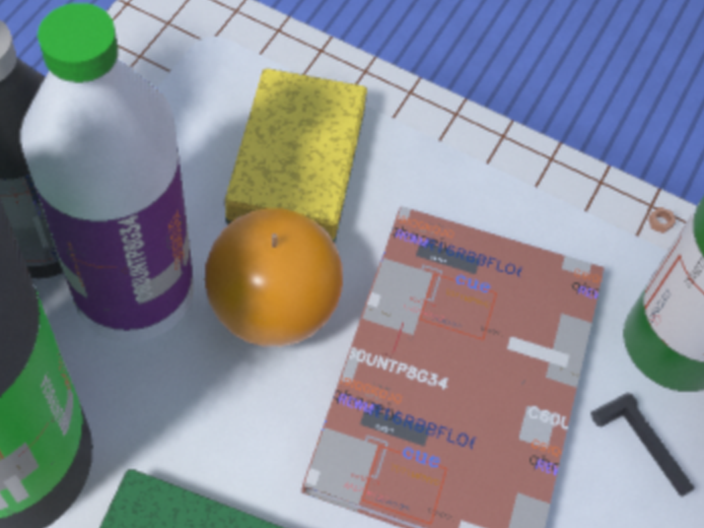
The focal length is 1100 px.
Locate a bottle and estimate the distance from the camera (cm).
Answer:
(108, 179), 46.0 cm

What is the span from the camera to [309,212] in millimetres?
610

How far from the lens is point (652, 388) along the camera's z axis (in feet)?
1.978

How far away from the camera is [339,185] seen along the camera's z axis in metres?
0.620

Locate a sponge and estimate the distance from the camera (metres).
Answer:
[297,147], 0.631 metres

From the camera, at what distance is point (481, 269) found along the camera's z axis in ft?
2.019

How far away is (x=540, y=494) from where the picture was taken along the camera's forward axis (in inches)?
21.91

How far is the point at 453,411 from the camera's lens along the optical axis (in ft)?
1.884

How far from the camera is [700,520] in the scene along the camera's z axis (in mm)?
570

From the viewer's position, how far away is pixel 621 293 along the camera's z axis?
0.630 metres
